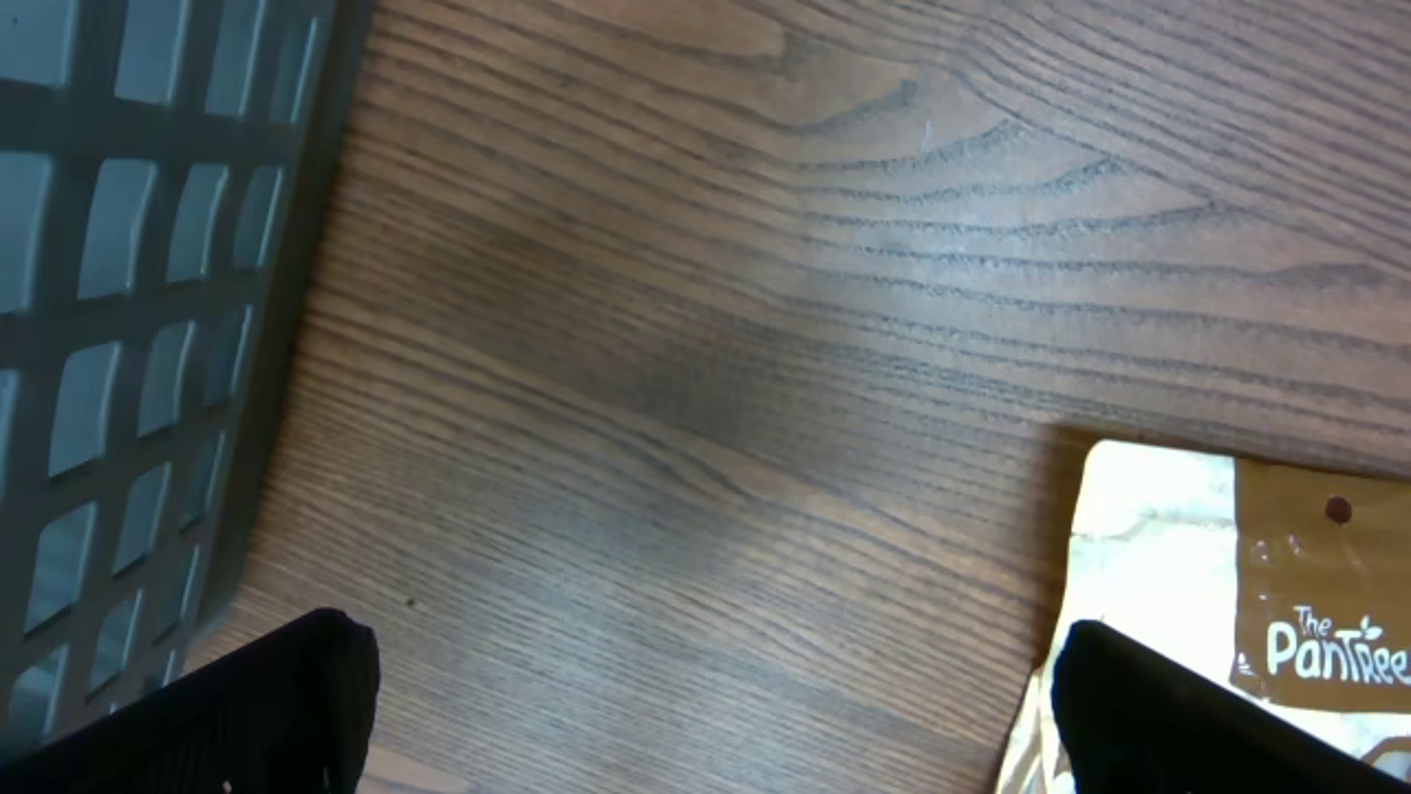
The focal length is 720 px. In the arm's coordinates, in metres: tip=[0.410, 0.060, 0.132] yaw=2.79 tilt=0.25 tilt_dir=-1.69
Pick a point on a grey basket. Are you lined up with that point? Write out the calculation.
Grey basket: at (173, 98)
Spot straight below the gripper: (731, 411)
Offset right in the image ≈ -0.104 m
Offset up in the image ≈ 0.079 m
Image right, in the arm's axes = (cos(yaw), sin(yaw)) = (cos(2.79), sin(2.79)) = (-0.939, 0.344)
Image up, in the arm's axes = (-sin(yaw), cos(yaw)) = (-0.344, -0.939)
Move = offset right × image right + offset up × image up = -0.104 × (-0.939, 0.344) + 0.079 × (-0.344, -0.939) = (0.070, -0.110) m
Target = tip + move = (0.410, 0.060) + (0.070, -0.110) = (0.480, -0.050) m
Length of the move = √(0.070² + (-0.110)²) = 0.130 m
Lined up (within 0.02 m)? 0.130 ≥ 0.02, so no
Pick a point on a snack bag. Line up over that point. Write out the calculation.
Snack bag: at (1242, 554)
Spot straight below the gripper: (731, 411)
Offset right in the image ≈ 0.157 m
Offset up in the image ≈ -0.037 m
Image right, in the arm's axes = (cos(yaw), sin(yaw)) = (cos(2.79), sin(2.79)) = (-0.939, 0.344)
Image up, in the arm's axes = (-sin(yaw), cos(yaw)) = (-0.344, -0.939)
Move = offset right × image right + offset up × image up = 0.157 × (-0.939, 0.344) + (-0.037) × (-0.344, -0.939) = (-0.135, 0.089) m
Target = tip + move = (0.410, 0.060) + (-0.135, 0.089) = (0.275, 0.149) m
Length of the move = √((-0.135)² + 0.089²) = 0.162 m
Lined up already (within 0.02 m)? 0.162 ≥ 0.02, so no
